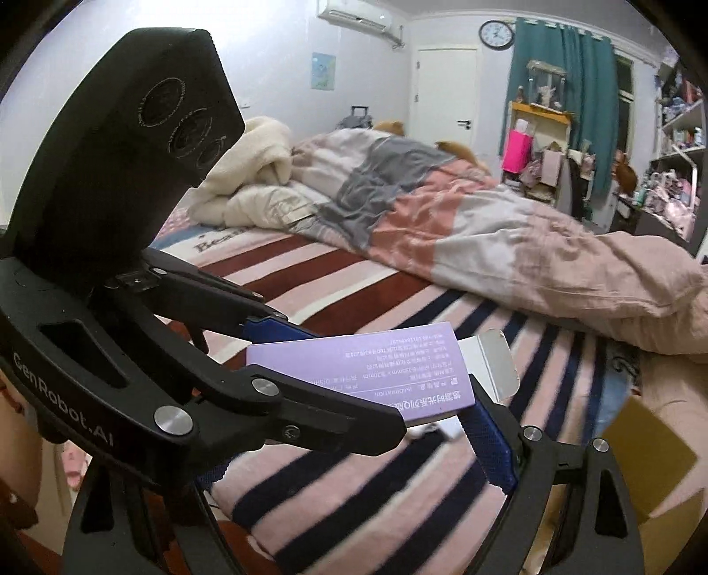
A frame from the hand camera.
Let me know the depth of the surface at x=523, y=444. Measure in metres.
roughly 0.067 metres
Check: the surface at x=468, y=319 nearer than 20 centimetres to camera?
no
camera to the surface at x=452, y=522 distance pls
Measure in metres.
roughly 0.192 metres
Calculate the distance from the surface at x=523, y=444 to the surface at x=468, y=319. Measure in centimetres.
roughly 41.9 centimetres
